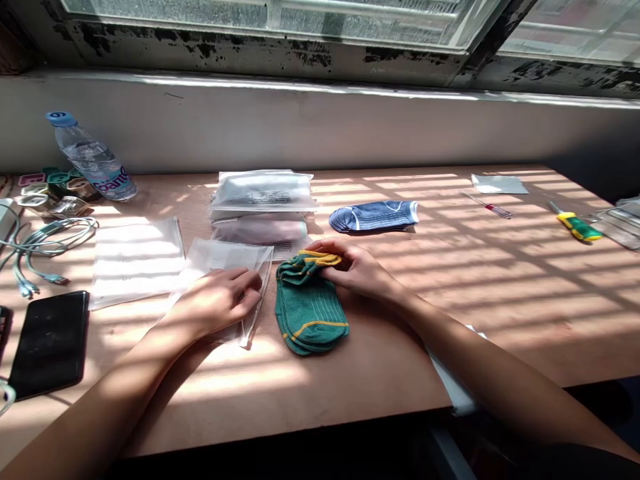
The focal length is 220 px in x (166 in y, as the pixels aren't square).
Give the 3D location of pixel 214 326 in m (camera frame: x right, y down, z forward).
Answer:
(-0.130, 0.141, 0.257)

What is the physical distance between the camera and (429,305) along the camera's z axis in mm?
320

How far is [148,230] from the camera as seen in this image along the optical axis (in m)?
0.368

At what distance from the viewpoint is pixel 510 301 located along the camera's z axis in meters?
0.439

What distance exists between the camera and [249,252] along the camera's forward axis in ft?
1.195

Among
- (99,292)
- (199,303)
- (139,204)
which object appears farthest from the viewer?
(139,204)

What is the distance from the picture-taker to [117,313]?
0.899 feet

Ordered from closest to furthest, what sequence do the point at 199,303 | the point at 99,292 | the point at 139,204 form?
the point at 199,303 < the point at 99,292 < the point at 139,204

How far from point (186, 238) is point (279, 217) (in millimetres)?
183

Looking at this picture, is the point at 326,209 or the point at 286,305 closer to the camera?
the point at 286,305

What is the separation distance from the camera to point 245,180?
39.2 cm

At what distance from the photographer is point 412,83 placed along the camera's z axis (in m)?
0.523

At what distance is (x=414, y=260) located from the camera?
453mm

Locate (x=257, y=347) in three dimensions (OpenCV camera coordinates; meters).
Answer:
(-0.086, 0.195, 0.295)

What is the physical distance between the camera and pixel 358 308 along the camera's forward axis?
363 mm

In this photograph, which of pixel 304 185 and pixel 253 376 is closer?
pixel 253 376

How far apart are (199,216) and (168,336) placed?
292mm

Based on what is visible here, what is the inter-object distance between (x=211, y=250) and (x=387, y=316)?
310 mm

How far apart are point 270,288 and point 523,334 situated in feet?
1.282

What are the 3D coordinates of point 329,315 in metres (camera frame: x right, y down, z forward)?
(0.010, 0.140, 0.321)

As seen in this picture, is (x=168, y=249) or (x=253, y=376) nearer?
(x=253, y=376)

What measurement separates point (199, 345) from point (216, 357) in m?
0.033

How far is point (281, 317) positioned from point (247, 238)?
0.180m
